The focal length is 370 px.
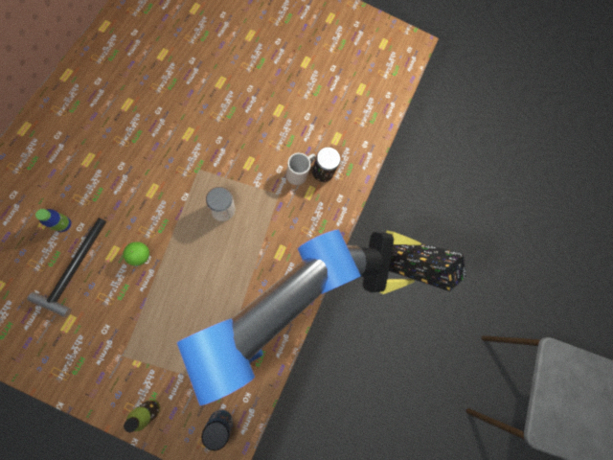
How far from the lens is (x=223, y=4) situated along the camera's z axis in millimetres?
1313

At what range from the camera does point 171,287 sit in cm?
106.3

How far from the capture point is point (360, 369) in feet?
6.13

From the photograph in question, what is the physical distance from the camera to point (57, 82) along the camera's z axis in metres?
1.17

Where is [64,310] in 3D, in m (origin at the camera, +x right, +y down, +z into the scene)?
(-0.655, 0.217, 0.993)

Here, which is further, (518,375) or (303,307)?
(518,375)

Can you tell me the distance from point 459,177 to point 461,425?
1355 mm

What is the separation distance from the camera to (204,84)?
1.23 m

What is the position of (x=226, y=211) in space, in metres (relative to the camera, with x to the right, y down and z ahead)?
(-0.227, -0.053, 1.041)

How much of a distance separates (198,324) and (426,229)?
146.7 centimetres

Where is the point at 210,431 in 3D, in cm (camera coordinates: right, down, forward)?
(-23.1, 48.3, 87.9)

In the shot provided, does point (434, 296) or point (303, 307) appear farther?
point (434, 296)

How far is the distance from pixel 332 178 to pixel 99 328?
815 mm

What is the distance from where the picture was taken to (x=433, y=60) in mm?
2375

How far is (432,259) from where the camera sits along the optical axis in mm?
860

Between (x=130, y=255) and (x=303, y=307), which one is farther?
(x=130, y=255)

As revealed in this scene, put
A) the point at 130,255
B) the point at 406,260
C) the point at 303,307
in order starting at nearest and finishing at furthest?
the point at 303,307
the point at 406,260
the point at 130,255

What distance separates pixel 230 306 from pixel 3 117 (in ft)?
2.88

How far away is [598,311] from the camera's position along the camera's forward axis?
82.49 inches

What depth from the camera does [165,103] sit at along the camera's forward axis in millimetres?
1197

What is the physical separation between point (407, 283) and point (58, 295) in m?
0.93

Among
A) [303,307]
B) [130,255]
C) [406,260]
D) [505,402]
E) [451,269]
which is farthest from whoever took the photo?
[505,402]

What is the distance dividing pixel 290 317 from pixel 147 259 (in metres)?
0.59
